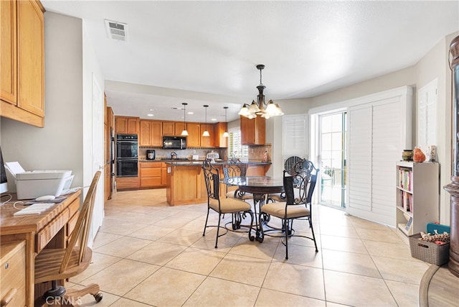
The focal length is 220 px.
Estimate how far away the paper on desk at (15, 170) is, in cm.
175.5
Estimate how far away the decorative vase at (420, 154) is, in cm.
273.6
